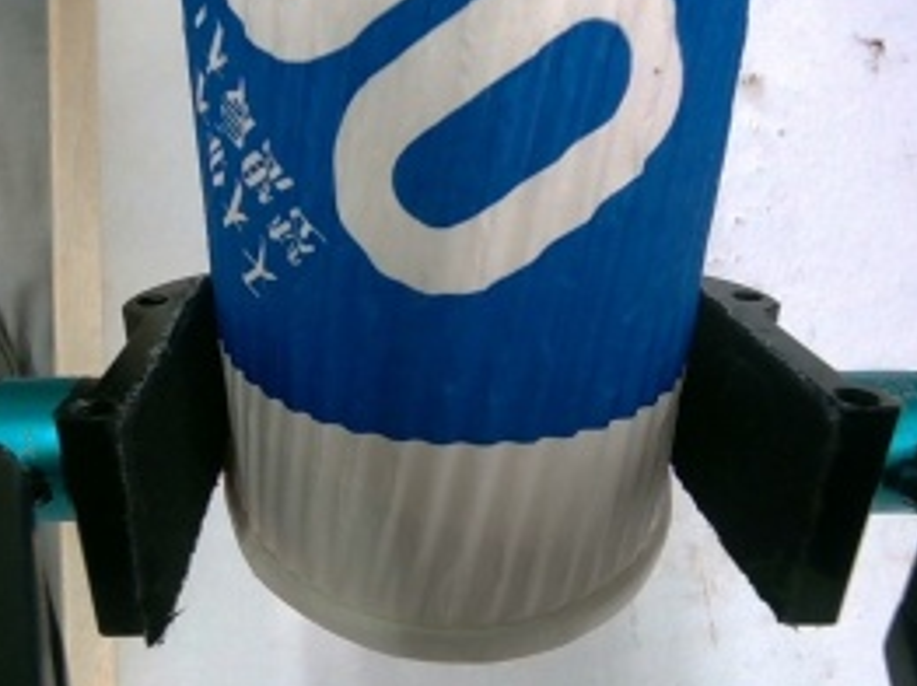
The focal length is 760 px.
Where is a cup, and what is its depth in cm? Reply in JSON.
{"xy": [460, 106], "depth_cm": 6.5}
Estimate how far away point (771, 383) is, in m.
0.082
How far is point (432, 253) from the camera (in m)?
0.070
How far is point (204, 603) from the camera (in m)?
0.204
